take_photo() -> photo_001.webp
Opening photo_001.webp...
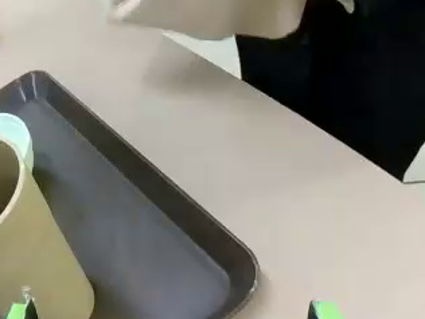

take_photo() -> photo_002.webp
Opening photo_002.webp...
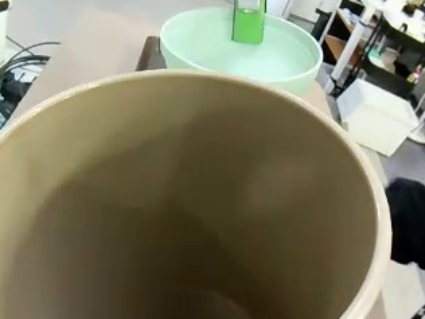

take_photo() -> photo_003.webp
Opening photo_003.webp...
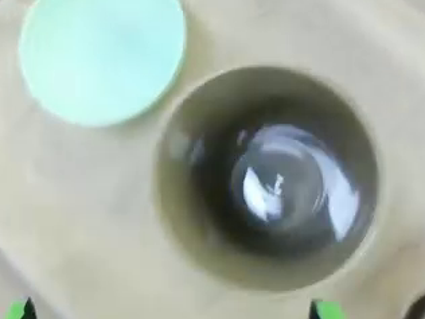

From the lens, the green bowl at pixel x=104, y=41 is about 30 cm away.
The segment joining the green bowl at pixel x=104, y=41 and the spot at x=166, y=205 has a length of 16 cm.
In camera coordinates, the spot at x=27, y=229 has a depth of 34 cm.
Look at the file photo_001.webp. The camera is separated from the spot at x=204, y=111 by 50 cm.
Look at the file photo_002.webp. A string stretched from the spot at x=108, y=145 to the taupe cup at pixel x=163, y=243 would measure 4 cm.
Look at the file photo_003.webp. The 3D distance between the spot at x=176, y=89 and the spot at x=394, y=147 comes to 15 cm.
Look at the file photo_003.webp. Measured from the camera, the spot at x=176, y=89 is 34 cm away.
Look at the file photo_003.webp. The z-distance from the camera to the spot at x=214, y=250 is 20 cm.
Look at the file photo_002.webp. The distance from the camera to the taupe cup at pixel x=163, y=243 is 14 cm.
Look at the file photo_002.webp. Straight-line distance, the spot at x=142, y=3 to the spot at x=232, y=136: 359 cm.
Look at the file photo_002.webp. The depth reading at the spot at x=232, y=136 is 12 cm.
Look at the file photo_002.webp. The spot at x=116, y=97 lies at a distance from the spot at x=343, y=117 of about 290 cm.
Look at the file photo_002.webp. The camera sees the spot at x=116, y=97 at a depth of 12 cm.
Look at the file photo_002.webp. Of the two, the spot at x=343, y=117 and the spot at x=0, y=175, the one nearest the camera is the spot at x=0, y=175.
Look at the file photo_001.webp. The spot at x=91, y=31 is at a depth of 63 cm.
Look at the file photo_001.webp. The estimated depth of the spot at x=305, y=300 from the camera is 35 cm.
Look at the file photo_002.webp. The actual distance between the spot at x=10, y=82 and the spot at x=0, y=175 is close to 94 cm.
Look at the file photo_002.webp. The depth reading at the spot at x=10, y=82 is 94 cm.
